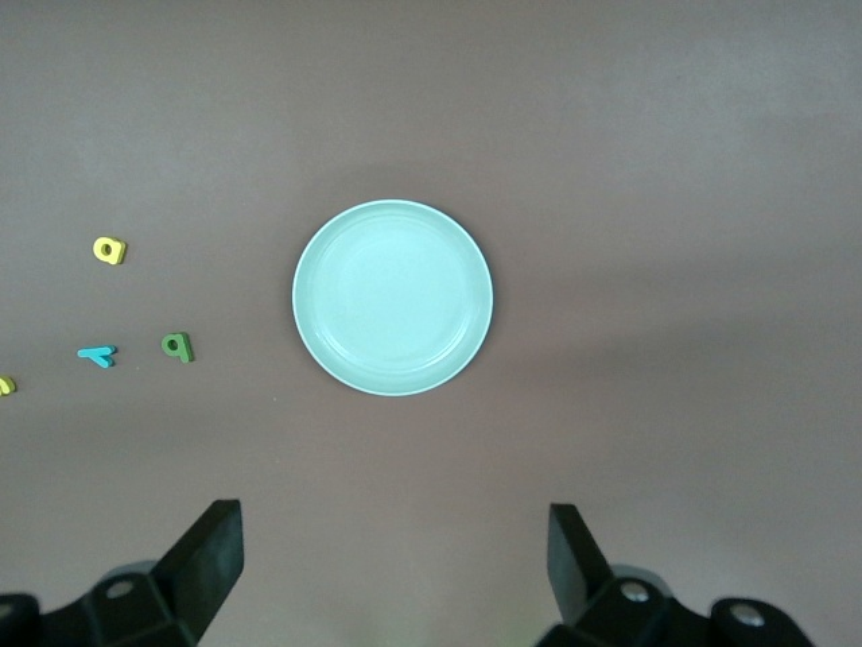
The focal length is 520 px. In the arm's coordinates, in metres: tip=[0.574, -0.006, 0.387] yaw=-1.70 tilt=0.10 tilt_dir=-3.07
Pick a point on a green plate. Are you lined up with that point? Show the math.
Green plate: pixel (391, 298)
Going straight down, the gripper lands at: (412, 304)
Offset right in the image ≈ -0.022 m
Offset up in the image ≈ 0.005 m
Image right, in the arm's axes = (cos(yaw), sin(yaw)) = (cos(-1.70), sin(-1.70)) = (-0.129, -0.992)
Image up, in the arm's axes = (-sin(yaw), cos(yaw)) = (0.992, -0.129)
Move = offset right × image right + offset up × image up = -0.022 × (-0.129, -0.992) + 0.005 × (0.992, -0.129) = (0.008, 0.021) m
Goal = tip + move = (0.574, -0.006) + (0.008, 0.021) = (0.582, 0.015) m
Distance to move = √(0.008² + 0.021²) = 0.022 m
Lined up (within 0.02 m)? 0.022 ≥ 0.02, so no
